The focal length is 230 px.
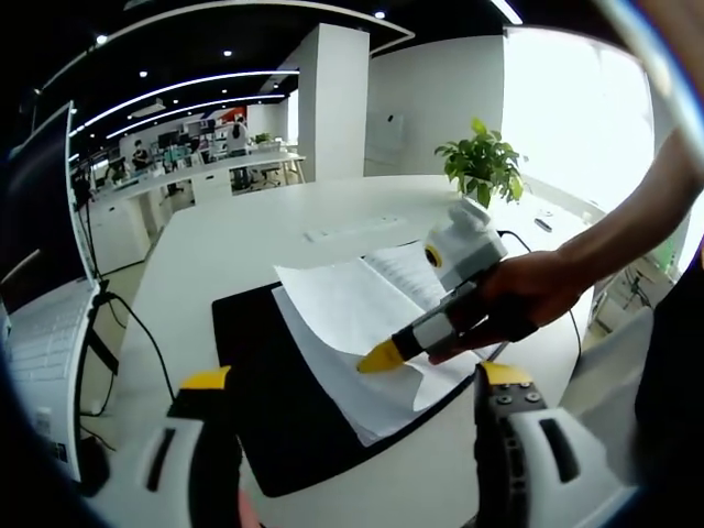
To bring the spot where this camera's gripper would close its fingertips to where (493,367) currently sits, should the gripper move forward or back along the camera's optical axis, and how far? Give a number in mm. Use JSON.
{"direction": "back", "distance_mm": 25}

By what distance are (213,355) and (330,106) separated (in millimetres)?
2901

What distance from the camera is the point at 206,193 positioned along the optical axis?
1.83 meters

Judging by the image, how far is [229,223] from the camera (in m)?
0.64

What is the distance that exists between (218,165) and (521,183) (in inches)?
106.03

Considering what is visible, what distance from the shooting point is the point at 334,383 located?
240 mm

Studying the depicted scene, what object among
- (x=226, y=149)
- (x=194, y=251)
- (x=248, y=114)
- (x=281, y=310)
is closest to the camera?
(x=281, y=310)

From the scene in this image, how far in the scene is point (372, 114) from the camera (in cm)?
311.6

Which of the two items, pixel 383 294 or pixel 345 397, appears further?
pixel 383 294

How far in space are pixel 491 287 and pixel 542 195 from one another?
2.37 meters

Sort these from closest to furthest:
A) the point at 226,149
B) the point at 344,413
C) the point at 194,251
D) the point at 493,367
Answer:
the point at 493,367
the point at 344,413
the point at 194,251
the point at 226,149

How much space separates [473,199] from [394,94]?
2938 mm

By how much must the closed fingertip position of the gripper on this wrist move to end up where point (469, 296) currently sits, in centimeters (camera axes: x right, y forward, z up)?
(9.2, 6.2, 3.2)

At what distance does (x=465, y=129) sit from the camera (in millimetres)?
2134

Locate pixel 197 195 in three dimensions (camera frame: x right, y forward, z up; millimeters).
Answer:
(-1523, 1795, 668)

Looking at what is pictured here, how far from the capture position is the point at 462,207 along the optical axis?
0.651 feet

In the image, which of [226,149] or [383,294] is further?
[226,149]

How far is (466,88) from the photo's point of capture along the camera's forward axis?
1.89 metres

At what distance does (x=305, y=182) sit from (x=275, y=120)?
14.604ft

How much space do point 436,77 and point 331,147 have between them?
67.55 inches

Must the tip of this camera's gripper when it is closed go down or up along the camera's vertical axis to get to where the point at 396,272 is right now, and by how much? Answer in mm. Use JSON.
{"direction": "up", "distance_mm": 44}

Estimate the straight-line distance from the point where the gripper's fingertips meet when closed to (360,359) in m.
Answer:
0.17

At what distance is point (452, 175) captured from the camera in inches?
34.38

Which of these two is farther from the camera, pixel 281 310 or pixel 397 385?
pixel 281 310

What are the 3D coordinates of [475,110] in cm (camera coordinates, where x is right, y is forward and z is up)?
(137.0, 193.9, 174.5)

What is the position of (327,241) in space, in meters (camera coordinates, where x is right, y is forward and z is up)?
(-0.065, 0.540, 0.054)

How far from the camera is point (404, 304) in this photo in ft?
1.15
